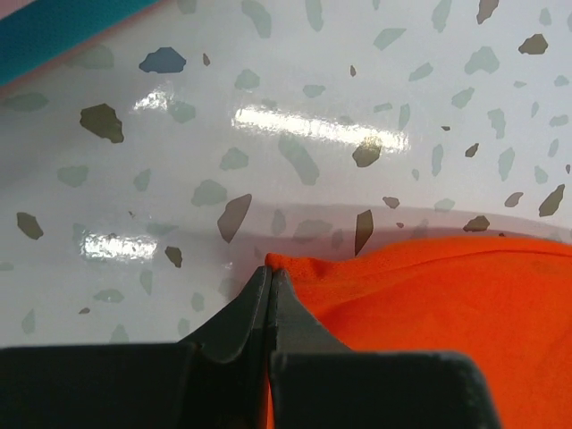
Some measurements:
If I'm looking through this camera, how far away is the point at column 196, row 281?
Around 18.4 centimetres

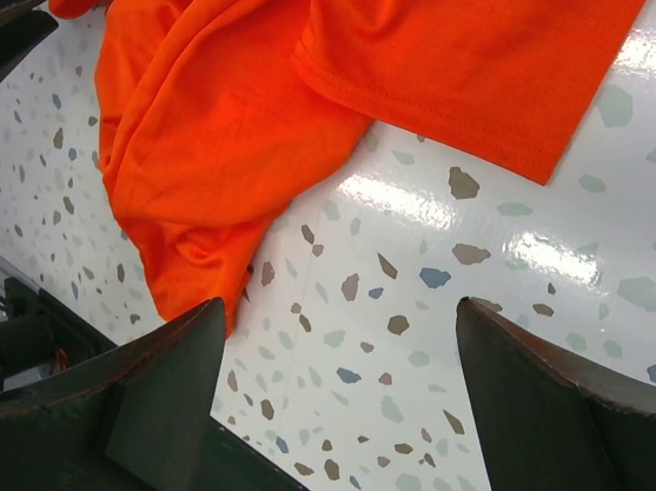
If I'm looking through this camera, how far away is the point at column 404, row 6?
Around 22.9 centimetres

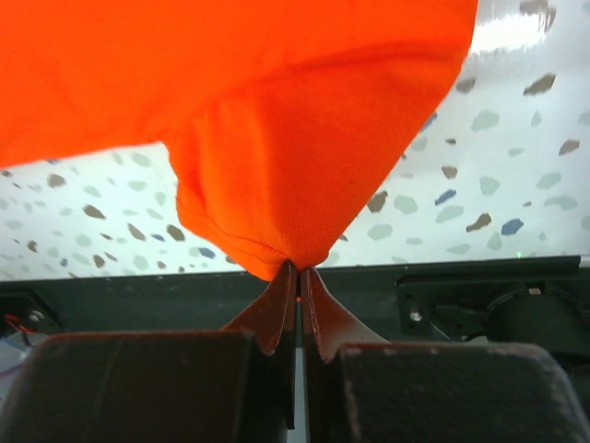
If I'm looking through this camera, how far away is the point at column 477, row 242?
Around 26.7 centimetres

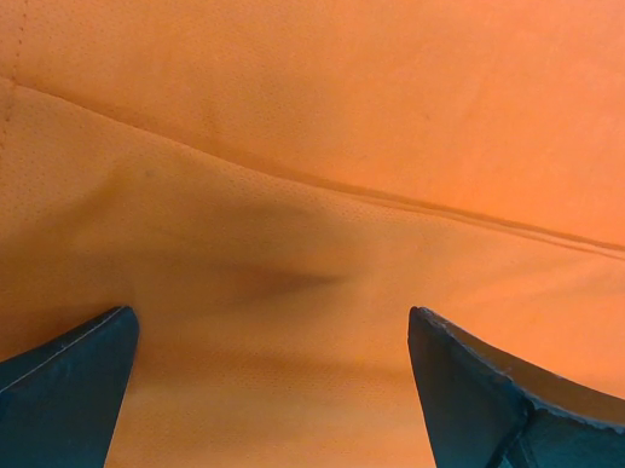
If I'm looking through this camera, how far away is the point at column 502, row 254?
Around 20.0 centimetres

